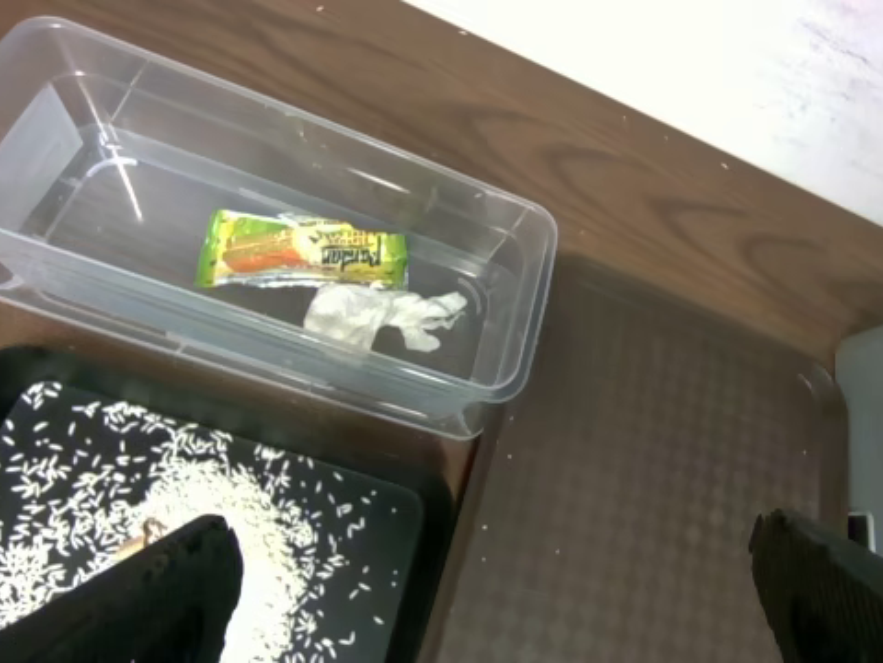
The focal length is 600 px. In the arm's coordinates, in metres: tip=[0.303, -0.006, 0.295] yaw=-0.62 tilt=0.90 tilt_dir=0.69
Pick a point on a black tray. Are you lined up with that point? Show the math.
Black tray: pixel (15, 367)
Spot straight below the gripper: (332, 571)
Gap right in the image ≈ -0.193 m
Gap up in the image ≈ 0.107 m
Image right, in the arm's axes = (cos(yaw), sin(yaw)) = (cos(-0.62), sin(-0.62)) = (0.814, -0.581)
Image up, in the arm's axes = (-sin(yaw), cos(yaw)) = (0.581, 0.814)
Move = gap right · image right + gap up · image up = -0.193 · (0.814, -0.581) + 0.107 · (0.581, 0.814) = (-0.095, 0.199) m
New position = tip + move = (0.303, -0.006) + (-0.095, 0.199) = (0.208, 0.193) m
Length of the move = √((-0.095)² + 0.199²) = 0.221 m
Lined up (within 0.02 m)? 0.221 ≥ 0.02, so no
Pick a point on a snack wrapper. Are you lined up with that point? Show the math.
Snack wrapper: pixel (269, 251)
Spot straight below the gripper: (332, 571)
Gap right in the image ≈ -0.065 m
Gap up in the image ≈ 0.199 m
Image right, in the arm's axes = (cos(yaw), sin(yaw)) = (cos(-0.62), sin(-0.62)) = (0.814, -0.581)
Image up, in the arm's axes = (-sin(yaw), cos(yaw)) = (0.581, 0.814)
Move = gap right · image right + gap up · image up = -0.065 · (0.814, -0.581) + 0.199 · (0.581, 0.814) = (0.063, 0.200) m
New position = tip + move = (0.303, -0.006) + (0.063, 0.200) = (0.366, 0.194) m
Length of the move = √(0.063² + 0.200²) = 0.210 m
Lined up (within 0.02 m)? 0.210 ≥ 0.02, so no
